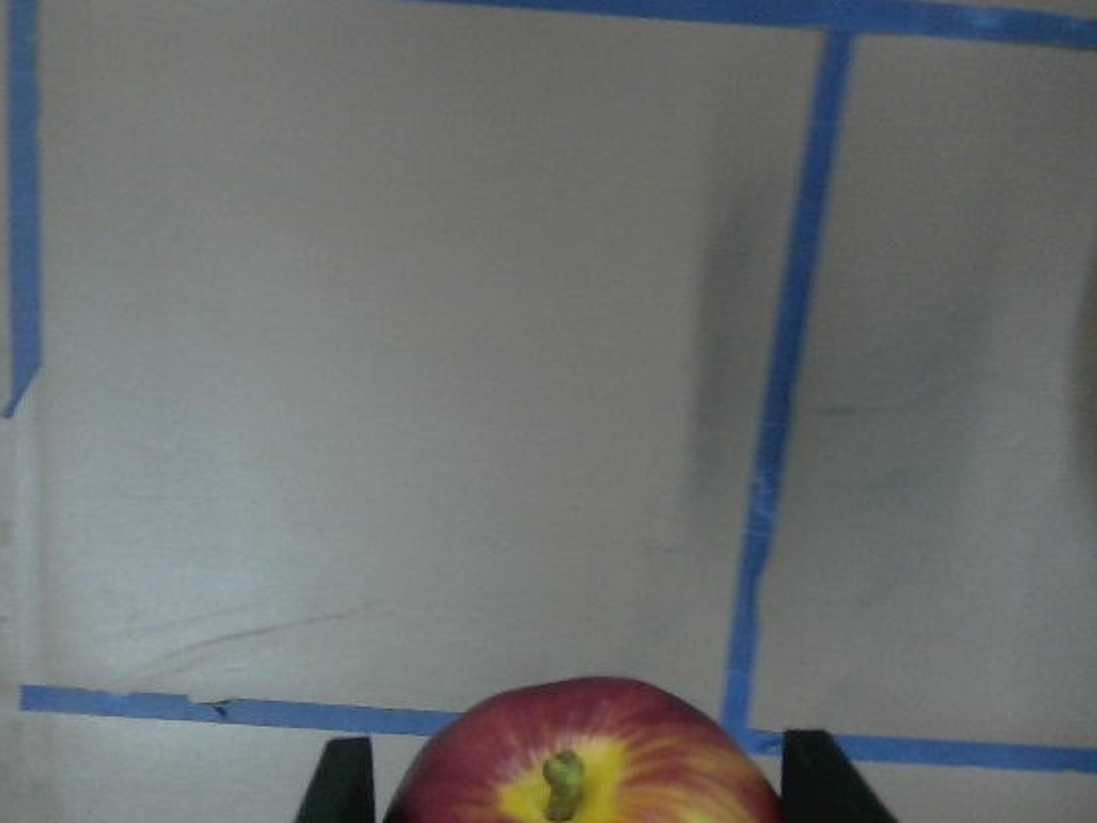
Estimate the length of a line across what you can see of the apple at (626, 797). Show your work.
Real span ≈ 6.1 cm
Edges: (395, 797), (776, 797)
Span in the image = 776 − 395 = 381 px
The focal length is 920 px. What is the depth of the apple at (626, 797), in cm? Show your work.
Distance from the camera = focal length × real span ÷ span in the image = 920 × 6.1 ÷ 381 = 14.7 cm
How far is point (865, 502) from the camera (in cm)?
30.3
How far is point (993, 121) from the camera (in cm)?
27.8
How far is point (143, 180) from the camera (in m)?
0.282
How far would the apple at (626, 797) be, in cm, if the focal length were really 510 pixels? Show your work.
Distance from the camera = focal length × real span ÷ span in the image = 510 × 6.1 ÷ 381 = 8.2 cm
